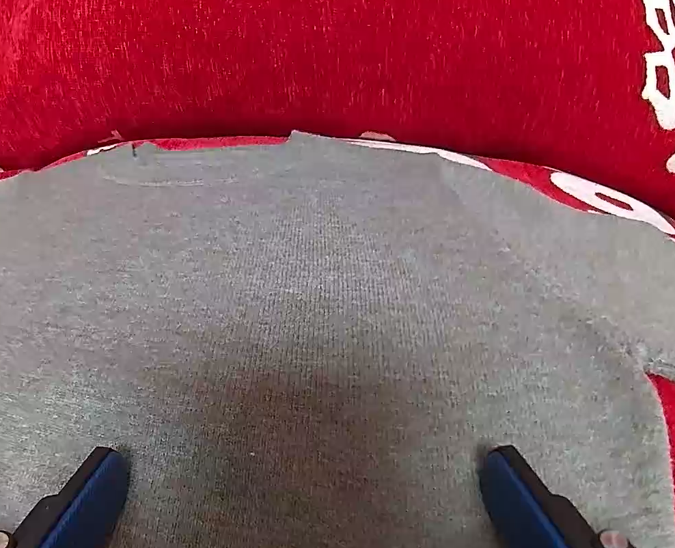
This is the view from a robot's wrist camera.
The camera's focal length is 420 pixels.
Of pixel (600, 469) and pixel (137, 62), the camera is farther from pixel (137, 62).
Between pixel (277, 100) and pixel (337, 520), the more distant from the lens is pixel (277, 100).
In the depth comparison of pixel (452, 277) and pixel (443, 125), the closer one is pixel (452, 277).
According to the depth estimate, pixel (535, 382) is 5.1 inches from the camera.
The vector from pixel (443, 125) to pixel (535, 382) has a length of 10.3 inches.
